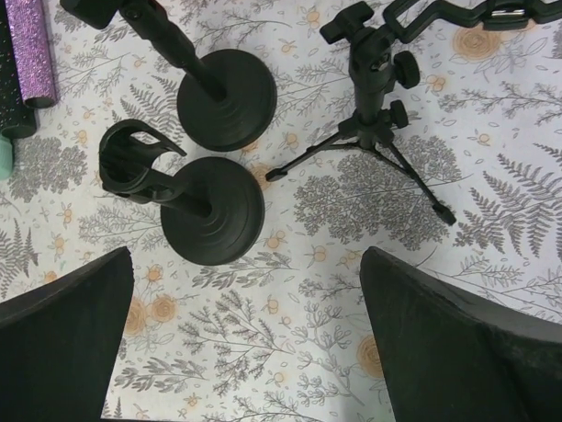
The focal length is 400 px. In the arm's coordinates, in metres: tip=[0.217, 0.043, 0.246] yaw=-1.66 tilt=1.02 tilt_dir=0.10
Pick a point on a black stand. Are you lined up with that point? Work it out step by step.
Black stand: at (210, 197)
Going straight down, the gripper lands at: (322, 252)
Error right in the picture ≈ -0.107 m
Error up in the picture ≈ 0.056 m
Picture right, in the arm's axes = (cos(yaw), sin(yaw)) = (cos(-1.66), sin(-1.66)) = (-0.089, -0.996)
Picture up, in the arm's axes = (-sin(yaw), cos(yaw)) = (0.996, -0.089)
Move = error right · picture right + error up · picture up = -0.107 · (-0.089, -0.996) + 0.056 · (0.996, -0.089) = (0.065, 0.102) m
Goal = tip + move = (0.217, 0.043) + (0.065, 0.102) = (0.282, 0.145) m
Length of the move = √(0.065² + 0.102²) = 0.121 m
Lined up (within 0.02 m)? 0.121 ≥ 0.02, so no
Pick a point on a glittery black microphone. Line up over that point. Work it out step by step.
Glittery black microphone: at (16, 114)
Going straight down, the gripper lands at: (322, 252)
Error right in the picture ≈ -0.354 m
Error up in the picture ≈ 0.164 m
Picture right, in the arm's axes = (cos(yaw), sin(yaw)) = (cos(-1.66), sin(-1.66)) = (-0.089, -0.996)
Picture up, in the arm's axes = (-sin(yaw), cos(yaw)) = (0.996, -0.089)
Move = error right · picture right + error up · picture up = -0.354 · (-0.089, -0.996) + 0.164 · (0.996, -0.089) = (0.195, 0.338) m
Goal = tip + move = (0.217, 0.043) + (0.195, 0.338) = (0.412, 0.381) m
Length of the move = √(0.195² + 0.338²) = 0.390 m
Lined up before the move (within 0.02 m)? 0.390 ≥ 0.02, so no
